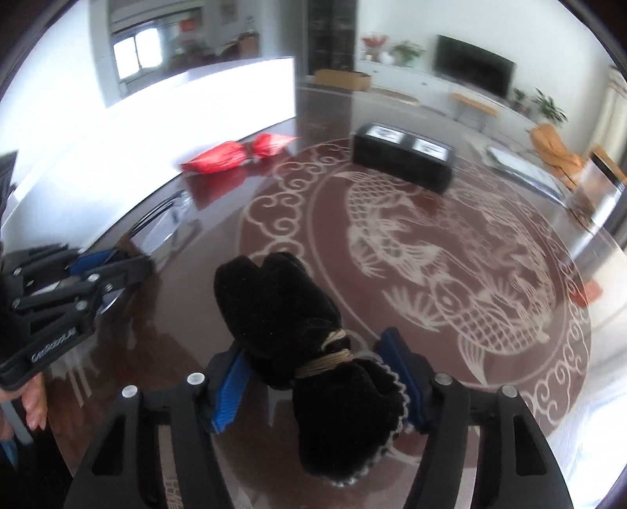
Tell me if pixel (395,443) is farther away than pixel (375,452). yes
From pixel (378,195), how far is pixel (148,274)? Roughly 199 millimetres in a straight line.
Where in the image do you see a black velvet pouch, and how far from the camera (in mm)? (282,309), 90 millimetres
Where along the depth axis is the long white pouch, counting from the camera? I can't answer that: there isn't a long white pouch in the photo.
